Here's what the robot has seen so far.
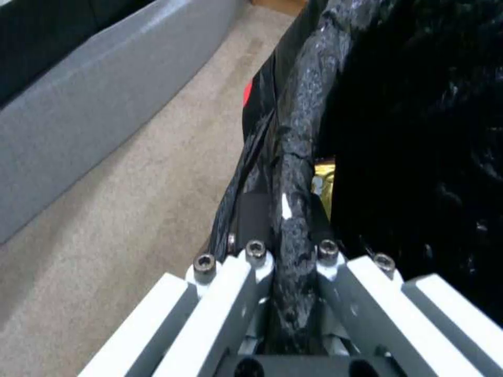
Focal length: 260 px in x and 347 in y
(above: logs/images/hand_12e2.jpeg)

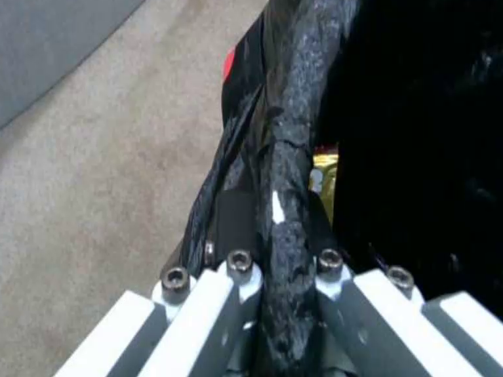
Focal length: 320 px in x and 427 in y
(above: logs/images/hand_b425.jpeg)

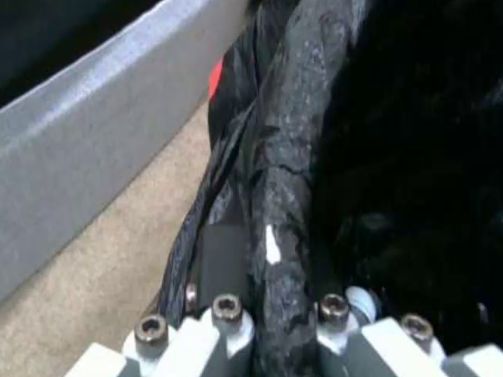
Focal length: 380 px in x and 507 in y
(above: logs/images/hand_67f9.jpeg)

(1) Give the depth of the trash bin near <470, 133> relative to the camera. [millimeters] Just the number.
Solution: 195
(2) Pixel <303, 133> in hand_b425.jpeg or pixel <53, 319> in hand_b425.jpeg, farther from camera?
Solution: pixel <53, 319> in hand_b425.jpeg
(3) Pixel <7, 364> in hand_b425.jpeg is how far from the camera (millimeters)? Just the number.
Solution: 366
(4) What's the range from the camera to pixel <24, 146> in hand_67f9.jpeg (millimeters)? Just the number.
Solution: 417
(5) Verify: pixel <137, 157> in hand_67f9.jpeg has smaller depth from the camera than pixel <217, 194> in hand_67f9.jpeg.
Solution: no
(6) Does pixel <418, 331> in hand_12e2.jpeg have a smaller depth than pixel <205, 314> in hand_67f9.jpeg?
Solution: yes
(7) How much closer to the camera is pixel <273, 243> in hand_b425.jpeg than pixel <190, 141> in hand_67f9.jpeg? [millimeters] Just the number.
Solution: 599
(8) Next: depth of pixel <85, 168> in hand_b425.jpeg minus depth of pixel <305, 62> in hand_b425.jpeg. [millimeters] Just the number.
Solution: 397
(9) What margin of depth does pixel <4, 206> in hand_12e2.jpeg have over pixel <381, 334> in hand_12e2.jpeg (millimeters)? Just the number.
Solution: 355
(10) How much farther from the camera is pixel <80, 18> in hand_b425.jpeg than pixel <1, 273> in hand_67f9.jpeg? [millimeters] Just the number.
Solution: 116
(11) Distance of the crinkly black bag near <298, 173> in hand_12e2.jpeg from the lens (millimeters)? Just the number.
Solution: 102
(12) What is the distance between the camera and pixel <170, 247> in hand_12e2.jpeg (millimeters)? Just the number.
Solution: 485
